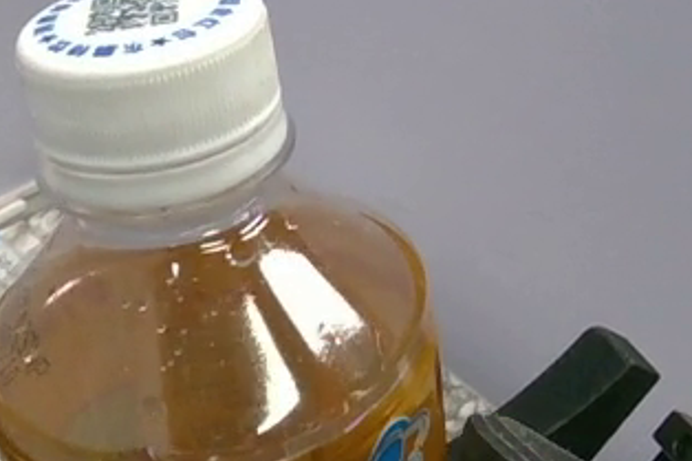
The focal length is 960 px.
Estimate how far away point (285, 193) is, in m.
0.124
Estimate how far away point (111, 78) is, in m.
0.101
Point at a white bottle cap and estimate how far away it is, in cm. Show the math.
Pixel: (148, 51)
Opposite edges: (33, 115), (275, 67)
Apparent span = √((275 - 33)² + (115 - 67)²) = 247 px
True span ≈ 2.8 cm
Depth = focal length × true span / apparent span = 960 × 2.8 / 247 = 10.9 cm
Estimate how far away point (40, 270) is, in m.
0.127
